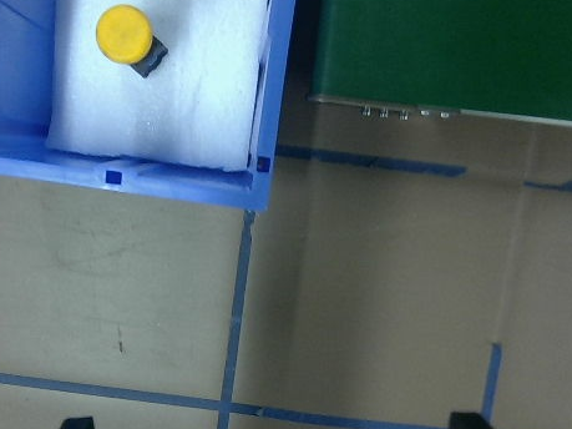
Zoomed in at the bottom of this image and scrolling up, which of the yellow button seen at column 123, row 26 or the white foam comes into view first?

the white foam

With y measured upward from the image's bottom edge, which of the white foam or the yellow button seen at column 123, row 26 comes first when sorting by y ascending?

the white foam

